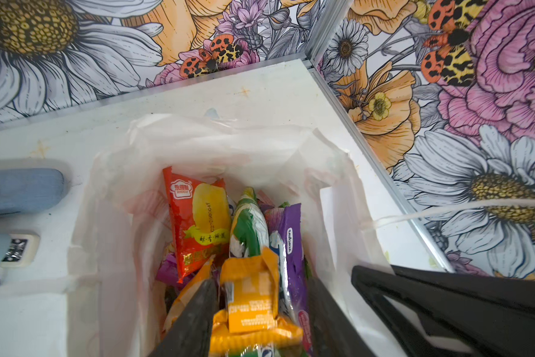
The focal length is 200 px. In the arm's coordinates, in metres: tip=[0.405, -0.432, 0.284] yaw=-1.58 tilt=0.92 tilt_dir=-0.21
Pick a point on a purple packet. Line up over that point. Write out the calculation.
Purple packet: at (290, 240)
Spot straight below the gripper: (244, 288)
Offset right in the image: about 0.051 m
Offset up in the image: about 0.035 m
Image right, in the arm's axes = (cos(yaw), sin(yaw)) = (cos(-1.58), sin(-1.58)) = (-0.009, -1.000)
Image up, in the arm's axes = (-sin(yaw), cos(yaw)) = (1.000, -0.009)
Move = offset right * image right + offset up * image up = 0.051 * (-0.009, -1.000) + 0.035 * (1.000, -0.009) = (0.035, -0.051) m
Goal = tip + move = (0.405, -0.432) + (0.035, -0.051) = (0.440, -0.483) m
Length of the move = sqrt(0.035^2 + (-0.051)^2) = 0.062 m
Lined up already (within 0.02 m)? 0.062 >= 0.02, so no
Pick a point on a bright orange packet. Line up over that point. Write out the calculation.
Bright orange packet: at (249, 302)
Spot straight below the gripper: (244, 288)
Offset right in the image: about 0.003 m
Offset up in the image: about -0.008 m
Image right, in the arm's axes = (cos(yaw), sin(yaw)) = (cos(-1.58), sin(-1.58)) = (-0.009, -1.000)
Image up, in the arm's axes = (-sin(yaw), cos(yaw)) = (1.000, -0.009)
Move = offset right * image right + offset up * image up = 0.003 * (-0.009, -1.000) + (-0.008) * (1.000, -0.009) = (-0.008, -0.003) m
Goal = tip + move = (0.405, -0.432) + (-0.008, -0.003) = (0.397, -0.435) m
Length of the move = sqrt((-0.008)^2 + (-0.003)^2) = 0.009 m
Lined up already (within 0.02 m)? 0.009 < 0.02, so yes
